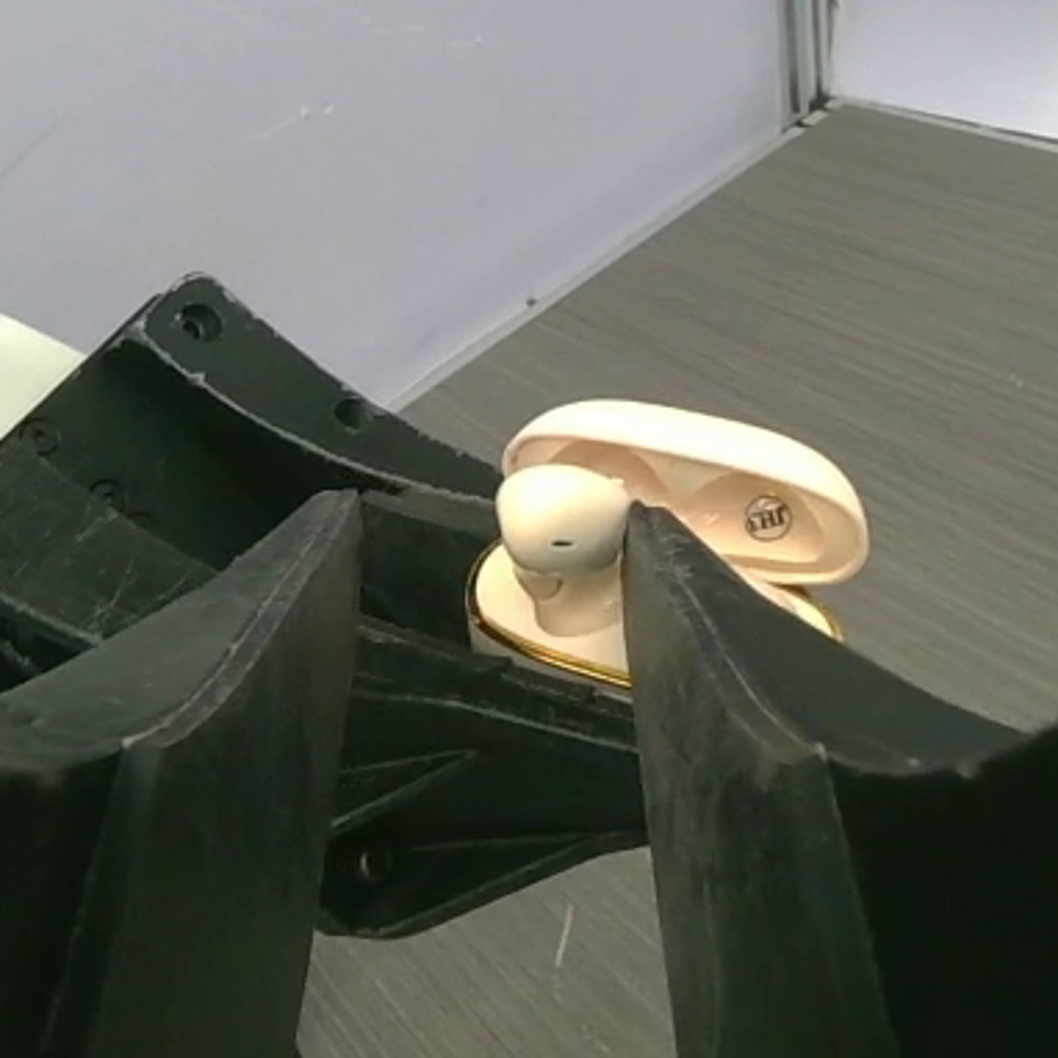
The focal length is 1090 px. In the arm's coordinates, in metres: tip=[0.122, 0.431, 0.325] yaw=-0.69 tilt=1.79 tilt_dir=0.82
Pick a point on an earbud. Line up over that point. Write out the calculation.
Earbud: pixel (560, 516)
Going straight down, the gripper lands at: (517, 627)
Offset right in the picture ≈ 0.012 m
Offset up in the picture ≈ -0.002 m
Picture right, in the arm's axes = (cos(yaw), sin(yaw)) = (cos(-0.69), sin(-0.69)) = (0.771, -0.637)
Picture up, in the arm's axes = (-sin(yaw), cos(yaw)) = (0.637, 0.771)
Move = offset right × picture right + offset up × picture up = 0.012 × (0.771, -0.637) + (-0.002) × (0.637, 0.771) = (0.008, -0.009) m
New position = tip + move = (0.122, 0.431) + (0.008, -0.009) = (0.130, 0.422) m
Distance to move = √(0.008² + (-0.009)²) = 0.012 m
Lined up before the move (within 0.02 m)? 0.012 < 0.02, so yes
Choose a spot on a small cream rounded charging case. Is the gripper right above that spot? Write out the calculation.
Small cream rounded charging case: pixel (757, 491)
Going straight down, the gripper lands at: (517, 627)
Offset right in the picture ≈ 0.038 m
Offset up in the picture ≈ 0.003 m
Picture right, in the arm's axes = (cos(yaw), sin(yaw)) = (cos(-0.69), sin(-0.69)) = (0.771, -0.637)
Picture up, in the arm's axes = (-sin(yaw), cos(yaw)) = (0.637, 0.771)
Move = offset right × picture right + offset up × picture up = 0.038 × (0.771, -0.637) + 0.003 × (0.637, 0.771) = (0.031, -0.022) m
New position = tip + move = (0.122, 0.431) + (0.031, -0.022) = (0.153, 0.409) m
Distance to move = √(0.031² + (-0.022)²) = 0.038 m
Lined up (within 0.02 m)? 0.038 ≥ 0.02, so no
